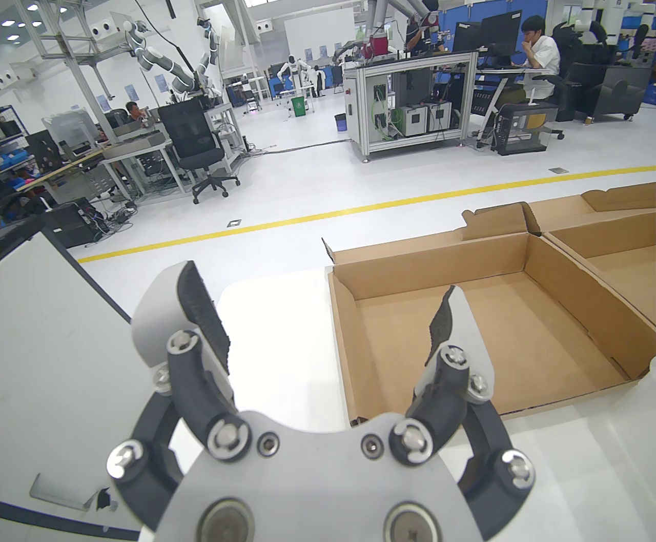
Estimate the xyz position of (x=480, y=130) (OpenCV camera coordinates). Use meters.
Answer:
(1.818, -1.626, 2.651)

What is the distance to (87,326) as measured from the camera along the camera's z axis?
1.430 ft

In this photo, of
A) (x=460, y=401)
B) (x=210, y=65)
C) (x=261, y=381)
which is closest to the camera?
(x=460, y=401)

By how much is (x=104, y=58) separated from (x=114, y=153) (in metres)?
1.85

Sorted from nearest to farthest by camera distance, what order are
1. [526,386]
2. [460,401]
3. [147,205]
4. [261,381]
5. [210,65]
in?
[460,401]
[526,386]
[261,381]
[147,205]
[210,65]

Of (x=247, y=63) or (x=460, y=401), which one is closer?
(x=460, y=401)

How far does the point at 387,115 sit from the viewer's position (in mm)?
2710

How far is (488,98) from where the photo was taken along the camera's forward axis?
250.2 centimetres

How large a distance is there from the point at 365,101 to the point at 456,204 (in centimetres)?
154.3

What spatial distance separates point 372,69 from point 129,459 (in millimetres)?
3197

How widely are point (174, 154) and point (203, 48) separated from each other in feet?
6.20

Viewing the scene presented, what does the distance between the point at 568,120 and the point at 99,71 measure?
709.8 cm

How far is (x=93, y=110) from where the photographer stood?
3090 millimetres

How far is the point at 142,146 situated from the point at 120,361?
11.295ft

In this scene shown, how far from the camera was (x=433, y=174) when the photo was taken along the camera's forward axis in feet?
7.67

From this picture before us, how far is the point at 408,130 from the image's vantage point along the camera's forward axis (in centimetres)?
272.1

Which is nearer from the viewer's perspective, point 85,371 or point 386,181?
point 85,371

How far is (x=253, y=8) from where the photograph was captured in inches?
197.96

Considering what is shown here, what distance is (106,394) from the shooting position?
0.43 m

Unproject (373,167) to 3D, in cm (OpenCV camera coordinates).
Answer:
(60.4, -120.5, 273.1)

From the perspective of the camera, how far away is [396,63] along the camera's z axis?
93.18 inches

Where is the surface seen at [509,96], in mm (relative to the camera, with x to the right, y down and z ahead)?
(2034, -1907, 2441)

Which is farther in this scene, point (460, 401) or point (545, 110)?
point (545, 110)
